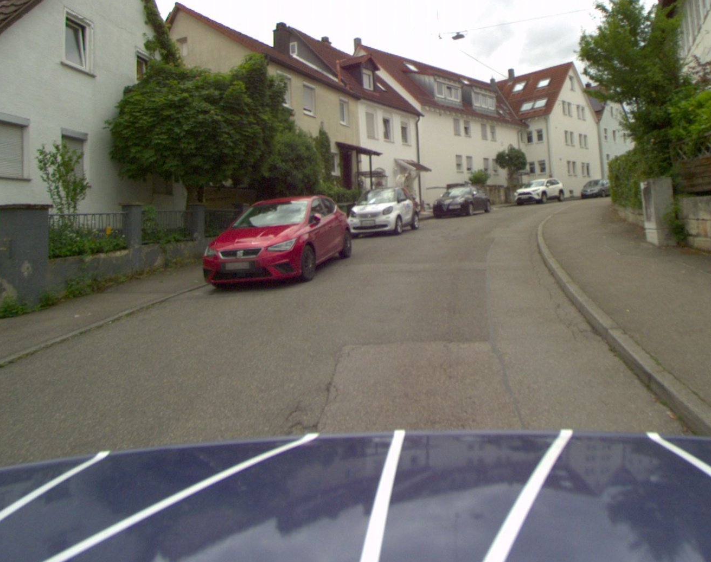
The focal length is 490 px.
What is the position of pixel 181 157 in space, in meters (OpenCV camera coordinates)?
(-3.79, -2.77, 11.01)

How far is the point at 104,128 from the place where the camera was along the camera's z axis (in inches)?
446

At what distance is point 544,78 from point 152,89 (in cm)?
4133

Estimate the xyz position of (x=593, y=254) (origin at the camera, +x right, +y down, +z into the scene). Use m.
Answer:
(4.31, -0.46, 8.61)

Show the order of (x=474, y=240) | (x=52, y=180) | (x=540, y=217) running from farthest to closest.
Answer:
(x=540, y=217) → (x=474, y=240) → (x=52, y=180)

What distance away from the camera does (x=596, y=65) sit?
789 centimetres

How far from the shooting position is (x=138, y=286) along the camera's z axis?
10.1 m

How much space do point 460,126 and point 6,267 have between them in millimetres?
32034

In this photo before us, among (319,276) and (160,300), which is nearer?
(160,300)

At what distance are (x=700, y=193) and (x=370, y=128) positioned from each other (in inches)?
742

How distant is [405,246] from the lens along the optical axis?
42.4 feet

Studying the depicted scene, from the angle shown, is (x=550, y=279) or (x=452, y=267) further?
(x=452, y=267)

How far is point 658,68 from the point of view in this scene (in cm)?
798

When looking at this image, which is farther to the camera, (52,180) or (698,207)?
(52,180)

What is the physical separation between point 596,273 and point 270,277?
495 cm

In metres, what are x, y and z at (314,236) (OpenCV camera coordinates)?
(-0.68, -0.81, 8.78)

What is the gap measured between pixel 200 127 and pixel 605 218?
1137cm

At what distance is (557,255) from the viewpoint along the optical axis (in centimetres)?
915

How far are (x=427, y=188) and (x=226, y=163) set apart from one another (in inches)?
896

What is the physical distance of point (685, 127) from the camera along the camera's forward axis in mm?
7353

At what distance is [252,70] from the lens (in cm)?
1207

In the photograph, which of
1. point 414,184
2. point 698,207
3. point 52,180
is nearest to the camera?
point 698,207

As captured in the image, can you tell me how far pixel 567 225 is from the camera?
44.6 feet
